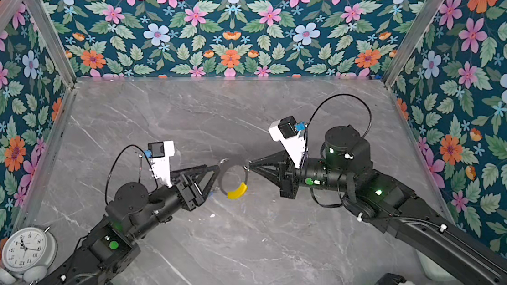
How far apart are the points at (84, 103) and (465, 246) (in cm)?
109.4
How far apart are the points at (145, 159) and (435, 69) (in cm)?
92.3
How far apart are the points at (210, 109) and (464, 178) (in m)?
0.759
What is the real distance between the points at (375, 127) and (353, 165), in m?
0.632
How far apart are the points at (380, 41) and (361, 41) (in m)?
0.066
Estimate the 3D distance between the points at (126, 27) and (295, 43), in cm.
57.7
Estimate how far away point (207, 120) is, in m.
1.114
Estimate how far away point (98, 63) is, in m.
1.213
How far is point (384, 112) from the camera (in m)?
1.144
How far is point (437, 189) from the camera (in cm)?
100.8
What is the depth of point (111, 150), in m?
1.046
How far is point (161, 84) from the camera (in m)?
1.217
